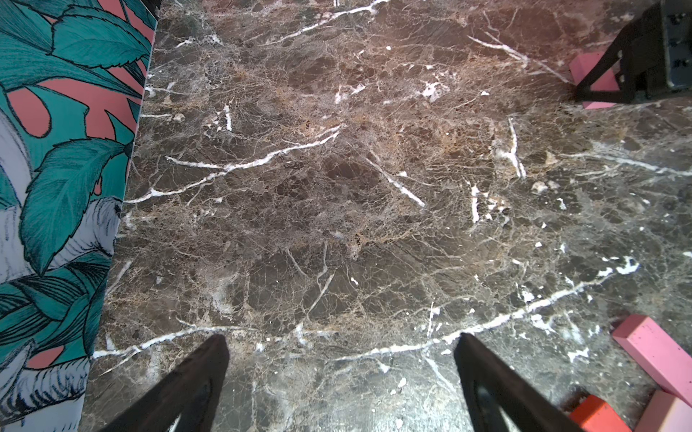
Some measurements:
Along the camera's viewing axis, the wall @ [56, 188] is 0.28 m out.
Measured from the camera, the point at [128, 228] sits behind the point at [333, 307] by 0.05 m.
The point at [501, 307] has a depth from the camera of 0.23 m.
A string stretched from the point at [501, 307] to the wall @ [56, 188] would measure 0.50 m.
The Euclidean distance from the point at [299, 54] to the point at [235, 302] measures 0.31 m.
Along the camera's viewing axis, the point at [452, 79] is 0.31 m out.
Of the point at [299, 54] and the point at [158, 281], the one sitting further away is the point at [299, 54].
